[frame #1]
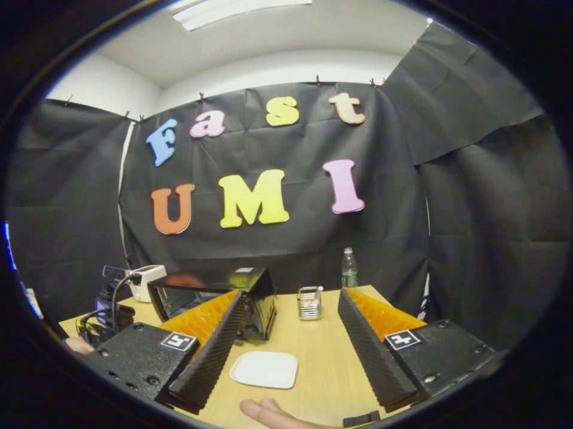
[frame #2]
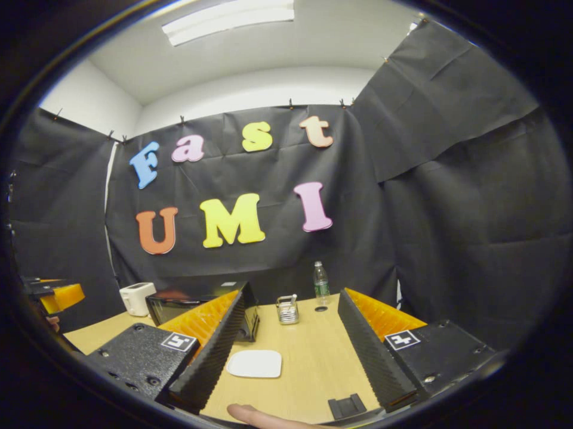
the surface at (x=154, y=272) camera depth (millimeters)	893
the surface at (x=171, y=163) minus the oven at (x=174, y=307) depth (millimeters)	635
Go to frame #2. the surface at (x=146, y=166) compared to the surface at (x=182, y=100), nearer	surface at (x=146, y=166)
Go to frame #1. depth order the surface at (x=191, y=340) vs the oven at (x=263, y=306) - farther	oven at (x=263, y=306)
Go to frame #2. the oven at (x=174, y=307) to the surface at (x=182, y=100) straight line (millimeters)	2240
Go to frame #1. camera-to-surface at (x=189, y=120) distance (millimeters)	1039
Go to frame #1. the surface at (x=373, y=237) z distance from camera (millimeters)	838
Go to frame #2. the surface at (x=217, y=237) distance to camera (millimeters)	993
